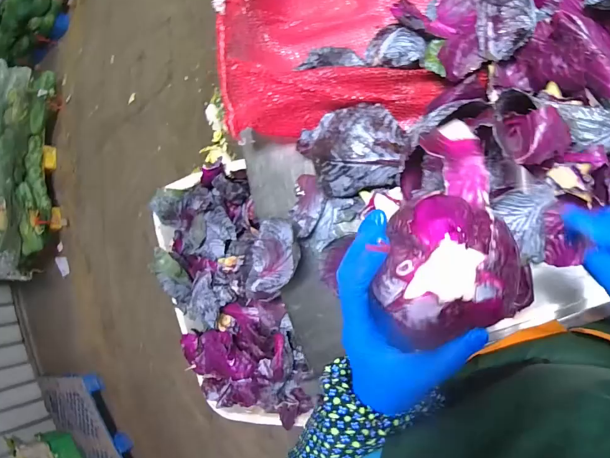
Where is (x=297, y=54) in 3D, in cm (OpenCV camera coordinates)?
(-2.4, -26.4, 54.8)

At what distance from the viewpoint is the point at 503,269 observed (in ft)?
0.66

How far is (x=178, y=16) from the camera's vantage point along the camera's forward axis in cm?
178.3

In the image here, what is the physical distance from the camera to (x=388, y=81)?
16.99 inches

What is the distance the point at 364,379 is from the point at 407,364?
39 mm

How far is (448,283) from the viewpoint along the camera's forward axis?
0.660 feet

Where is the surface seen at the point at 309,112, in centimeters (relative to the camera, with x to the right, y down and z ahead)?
(0.2, -15.0, 48.3)

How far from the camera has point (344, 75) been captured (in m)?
0.45

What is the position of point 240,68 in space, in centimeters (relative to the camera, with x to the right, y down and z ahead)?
(-9.4, -20.1, 46.5)

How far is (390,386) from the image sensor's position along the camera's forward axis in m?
0.25

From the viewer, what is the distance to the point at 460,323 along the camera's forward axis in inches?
8.33

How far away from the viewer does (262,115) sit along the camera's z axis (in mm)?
488

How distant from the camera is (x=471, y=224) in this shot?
211 millimetres
